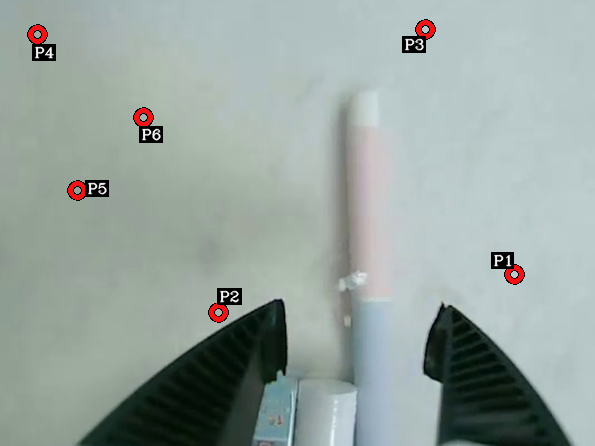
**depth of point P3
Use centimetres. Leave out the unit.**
17.9

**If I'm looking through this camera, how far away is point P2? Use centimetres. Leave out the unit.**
17.5

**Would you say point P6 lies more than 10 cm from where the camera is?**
Yes.

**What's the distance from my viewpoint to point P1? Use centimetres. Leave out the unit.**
17.6

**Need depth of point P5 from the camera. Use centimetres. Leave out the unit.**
17.6

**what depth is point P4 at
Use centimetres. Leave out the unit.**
17.7

